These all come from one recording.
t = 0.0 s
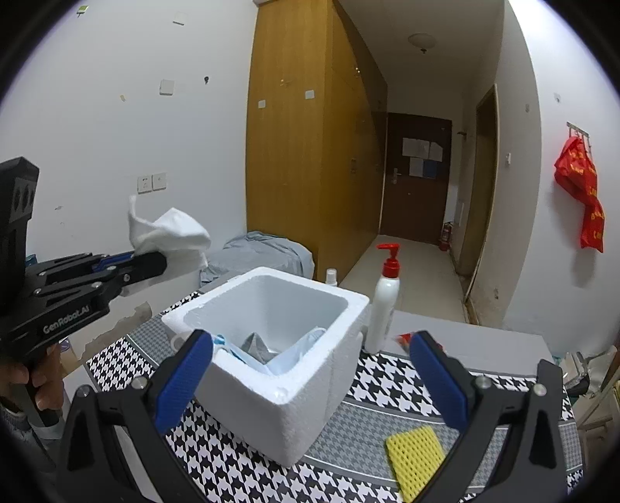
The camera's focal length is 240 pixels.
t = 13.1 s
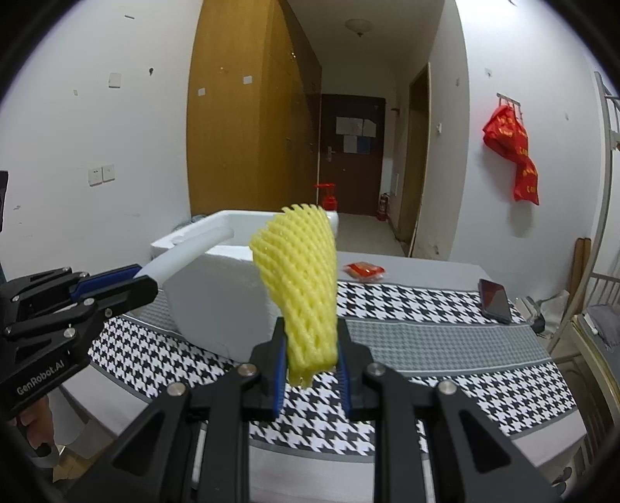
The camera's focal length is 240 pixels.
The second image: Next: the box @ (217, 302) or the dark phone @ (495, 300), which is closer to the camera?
The box.
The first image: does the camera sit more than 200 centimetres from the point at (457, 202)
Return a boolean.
True
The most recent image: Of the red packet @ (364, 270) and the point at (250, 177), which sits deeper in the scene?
The point at (250, 177).
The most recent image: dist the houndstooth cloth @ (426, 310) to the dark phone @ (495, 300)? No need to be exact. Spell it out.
Nineteen centimetres.
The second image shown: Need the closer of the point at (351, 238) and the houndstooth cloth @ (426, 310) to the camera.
The houndstooth cloth @ (426, 310).
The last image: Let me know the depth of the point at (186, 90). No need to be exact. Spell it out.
One hundred nineteen centimetres.
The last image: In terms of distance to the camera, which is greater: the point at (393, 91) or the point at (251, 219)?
The point at (393, 91).
